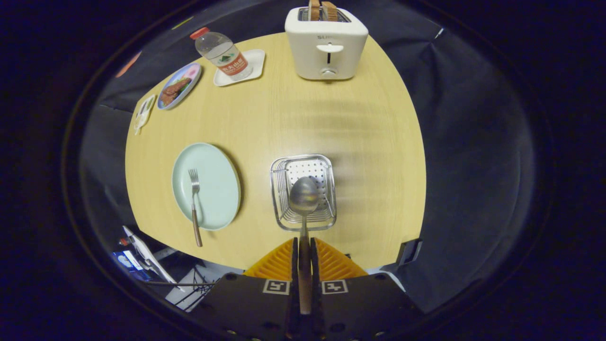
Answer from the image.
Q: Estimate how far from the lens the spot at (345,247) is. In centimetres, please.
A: 27.0 centimetres.
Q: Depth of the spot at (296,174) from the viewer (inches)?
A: 10.5 inches.
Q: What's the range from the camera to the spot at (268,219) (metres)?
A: 0.278 metres.
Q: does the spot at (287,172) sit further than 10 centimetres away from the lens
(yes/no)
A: Yes.
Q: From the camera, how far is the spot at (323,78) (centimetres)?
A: 24.9 centimetres.
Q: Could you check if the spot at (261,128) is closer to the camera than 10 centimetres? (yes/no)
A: No.
